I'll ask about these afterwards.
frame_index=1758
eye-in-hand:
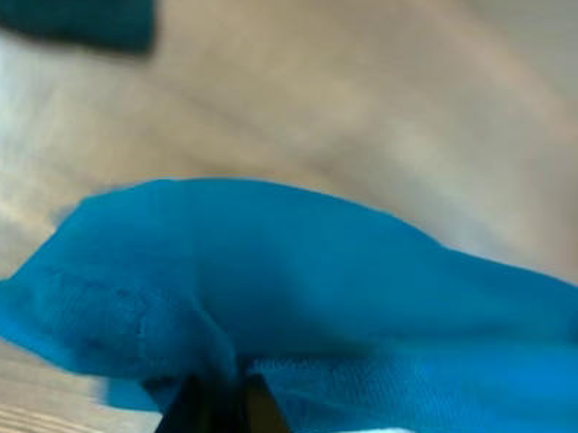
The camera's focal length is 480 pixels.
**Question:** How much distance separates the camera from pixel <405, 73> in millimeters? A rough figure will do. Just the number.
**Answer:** 487

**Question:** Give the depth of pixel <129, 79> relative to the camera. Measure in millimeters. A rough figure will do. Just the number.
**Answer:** 346

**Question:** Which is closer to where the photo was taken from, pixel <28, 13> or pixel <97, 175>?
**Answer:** pixel <28, 13>

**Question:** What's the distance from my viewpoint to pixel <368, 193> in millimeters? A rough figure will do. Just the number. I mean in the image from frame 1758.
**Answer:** 468

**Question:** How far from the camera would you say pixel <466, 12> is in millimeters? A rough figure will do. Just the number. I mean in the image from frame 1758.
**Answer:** 520

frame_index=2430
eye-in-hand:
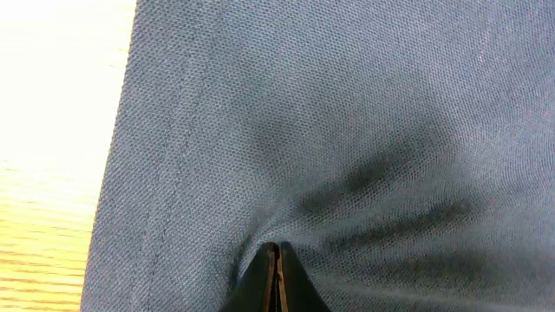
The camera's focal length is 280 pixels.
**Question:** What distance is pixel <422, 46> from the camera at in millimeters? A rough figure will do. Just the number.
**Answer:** 100

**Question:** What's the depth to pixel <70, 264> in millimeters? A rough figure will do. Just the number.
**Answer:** 87

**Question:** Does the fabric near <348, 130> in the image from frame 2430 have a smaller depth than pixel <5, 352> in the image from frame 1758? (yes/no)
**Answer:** Yes.

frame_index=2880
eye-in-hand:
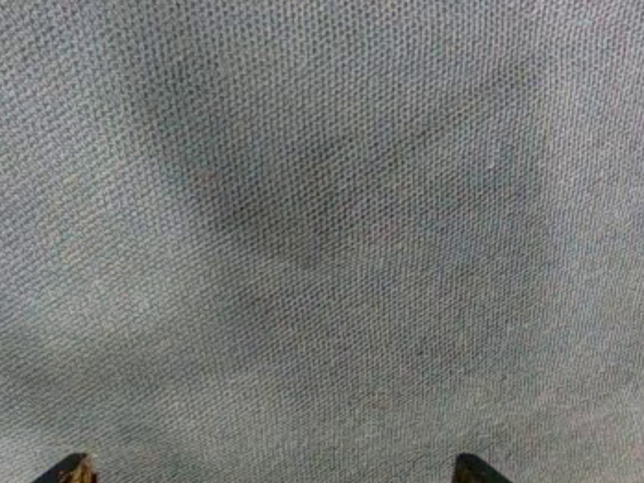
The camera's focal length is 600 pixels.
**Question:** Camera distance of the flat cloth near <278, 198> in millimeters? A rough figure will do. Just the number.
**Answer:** 104

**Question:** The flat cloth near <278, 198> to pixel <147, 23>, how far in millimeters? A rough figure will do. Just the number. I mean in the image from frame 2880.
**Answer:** 35

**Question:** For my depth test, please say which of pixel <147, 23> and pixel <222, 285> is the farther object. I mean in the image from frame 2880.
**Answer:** pixel <222, 285>

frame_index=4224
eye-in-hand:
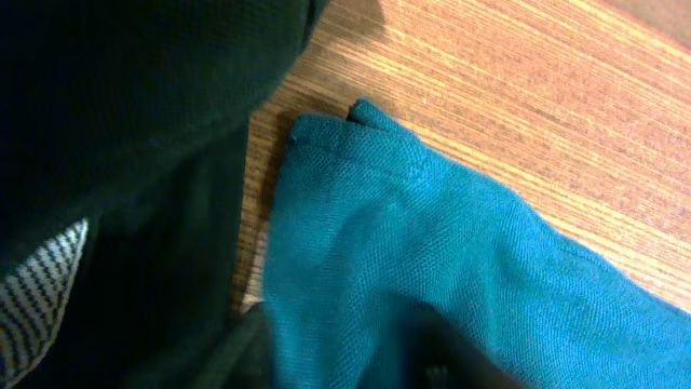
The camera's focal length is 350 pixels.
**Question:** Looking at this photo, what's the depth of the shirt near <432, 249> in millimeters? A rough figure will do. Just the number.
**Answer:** 104

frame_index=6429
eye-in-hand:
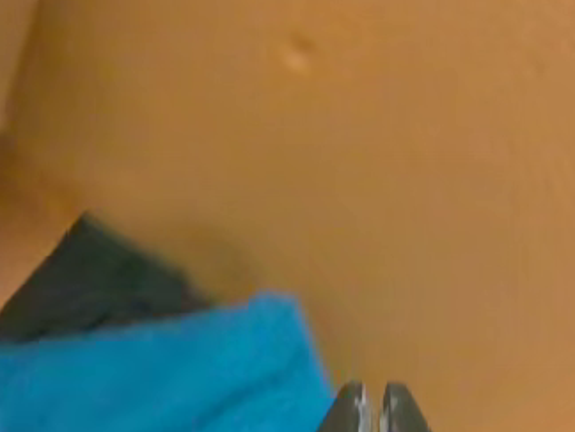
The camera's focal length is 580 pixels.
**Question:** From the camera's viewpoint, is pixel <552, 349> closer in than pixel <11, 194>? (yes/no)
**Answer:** Yes.

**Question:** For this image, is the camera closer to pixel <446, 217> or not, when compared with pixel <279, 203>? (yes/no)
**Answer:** Yes.

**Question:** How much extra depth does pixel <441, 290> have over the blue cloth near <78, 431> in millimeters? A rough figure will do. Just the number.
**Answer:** 58

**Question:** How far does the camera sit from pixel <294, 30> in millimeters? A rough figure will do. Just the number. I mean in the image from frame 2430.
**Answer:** 92

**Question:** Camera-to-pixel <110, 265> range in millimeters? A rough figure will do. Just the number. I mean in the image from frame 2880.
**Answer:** 99

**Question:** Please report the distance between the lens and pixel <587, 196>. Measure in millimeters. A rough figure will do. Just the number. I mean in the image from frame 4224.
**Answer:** 135

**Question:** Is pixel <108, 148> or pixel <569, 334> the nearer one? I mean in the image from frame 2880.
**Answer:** pixel <108, 148>

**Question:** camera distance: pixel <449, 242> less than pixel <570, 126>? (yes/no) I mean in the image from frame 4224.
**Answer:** Yes.

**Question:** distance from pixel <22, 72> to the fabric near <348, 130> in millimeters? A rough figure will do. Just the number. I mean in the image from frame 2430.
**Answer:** 101

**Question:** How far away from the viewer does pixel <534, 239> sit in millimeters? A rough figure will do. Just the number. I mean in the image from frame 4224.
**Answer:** 117

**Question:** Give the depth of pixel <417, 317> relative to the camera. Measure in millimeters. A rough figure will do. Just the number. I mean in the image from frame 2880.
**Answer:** 126

